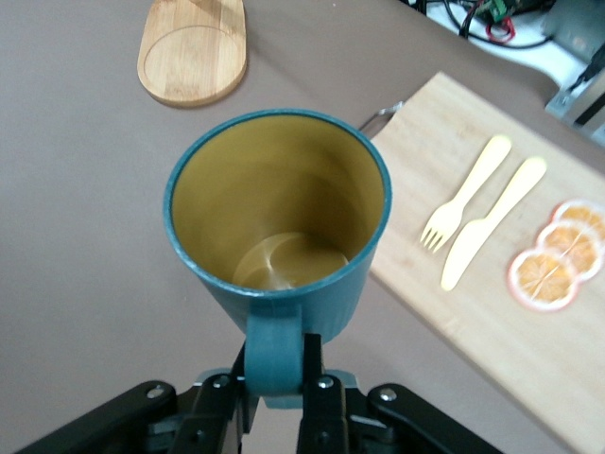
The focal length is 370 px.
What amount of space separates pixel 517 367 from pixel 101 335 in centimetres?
37.9

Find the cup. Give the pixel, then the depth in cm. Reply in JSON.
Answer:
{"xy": [278, 217], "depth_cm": 19.7}

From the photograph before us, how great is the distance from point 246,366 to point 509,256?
1.034 feet

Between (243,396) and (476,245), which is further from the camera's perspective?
(476,245)

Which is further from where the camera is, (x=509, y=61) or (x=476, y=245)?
(x=509, y=61)

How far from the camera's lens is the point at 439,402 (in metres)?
0.32

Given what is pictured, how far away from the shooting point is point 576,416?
299 mm

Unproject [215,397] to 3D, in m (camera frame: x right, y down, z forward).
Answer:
(-0.027, 0.050, 0.109)

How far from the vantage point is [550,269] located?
1.105 feet

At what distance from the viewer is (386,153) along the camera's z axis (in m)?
0.39

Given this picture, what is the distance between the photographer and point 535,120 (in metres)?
0.42

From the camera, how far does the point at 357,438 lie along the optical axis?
0.11 m

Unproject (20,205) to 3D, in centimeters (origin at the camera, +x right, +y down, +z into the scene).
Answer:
(-31.4, -2.8, 40.0)

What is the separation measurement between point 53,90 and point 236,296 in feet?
1.64

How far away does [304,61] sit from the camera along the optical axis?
0.47 meters

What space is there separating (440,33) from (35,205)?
535mm

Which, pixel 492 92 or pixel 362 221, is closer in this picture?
pixel 362 221

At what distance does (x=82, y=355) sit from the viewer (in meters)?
0.34
